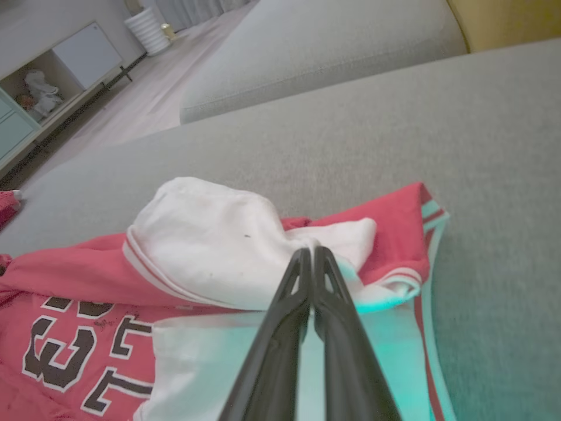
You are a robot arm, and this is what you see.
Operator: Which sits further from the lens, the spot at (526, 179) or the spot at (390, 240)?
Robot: The spot at (526, 179) is more distant.
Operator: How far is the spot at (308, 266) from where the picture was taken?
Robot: It's about 93 mm away.
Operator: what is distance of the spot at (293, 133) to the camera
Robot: Around 280 mm.
